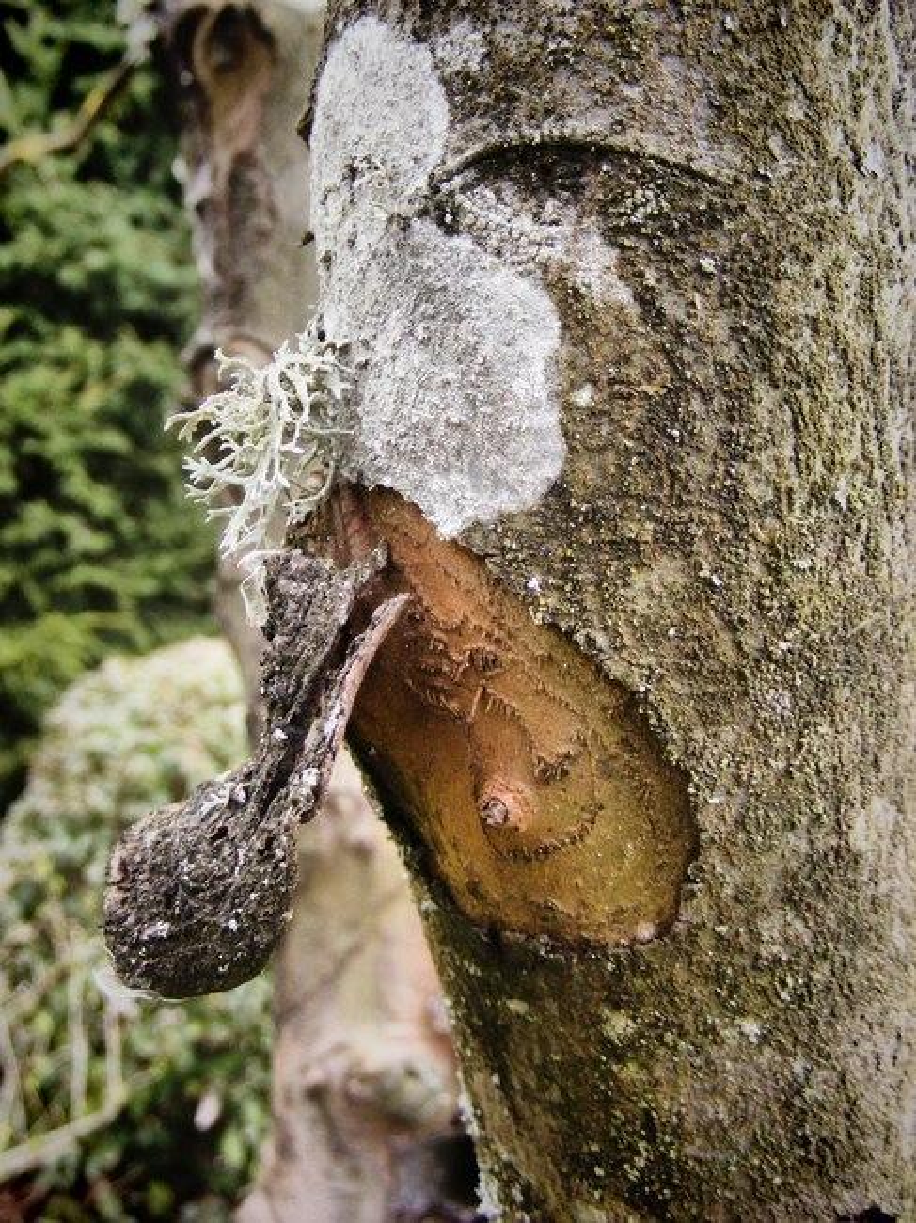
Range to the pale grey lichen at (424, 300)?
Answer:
21.0cm.
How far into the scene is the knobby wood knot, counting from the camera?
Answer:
20.5cm.
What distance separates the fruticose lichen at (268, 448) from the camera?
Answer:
23.1cm.
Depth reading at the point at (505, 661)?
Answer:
21.0cm.
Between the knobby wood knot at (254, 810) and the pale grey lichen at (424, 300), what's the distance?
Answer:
8.6cm.
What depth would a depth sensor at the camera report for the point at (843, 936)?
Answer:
21.5cm.
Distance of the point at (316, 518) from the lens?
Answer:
22.9cm.
